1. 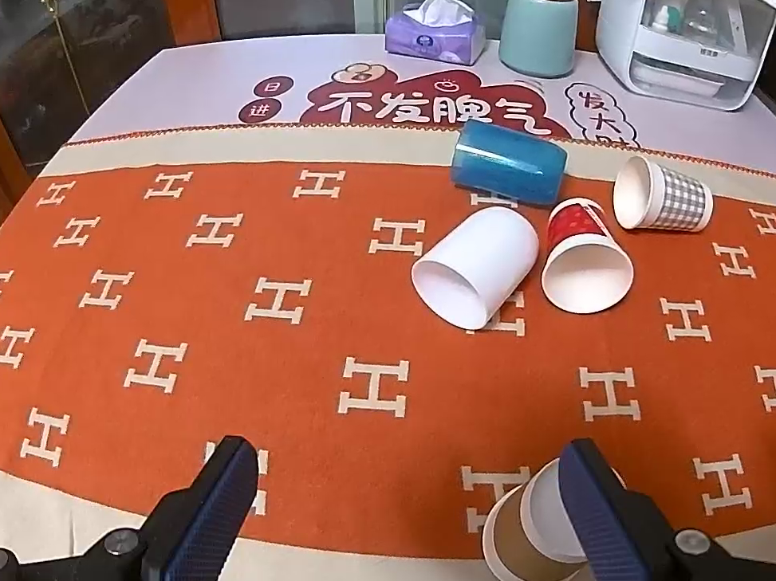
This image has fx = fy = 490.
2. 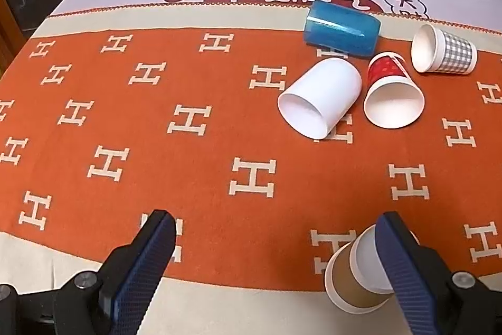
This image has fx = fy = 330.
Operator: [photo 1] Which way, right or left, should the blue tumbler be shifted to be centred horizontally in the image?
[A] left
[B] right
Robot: [A]
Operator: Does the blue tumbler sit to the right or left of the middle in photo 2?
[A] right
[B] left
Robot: [A]
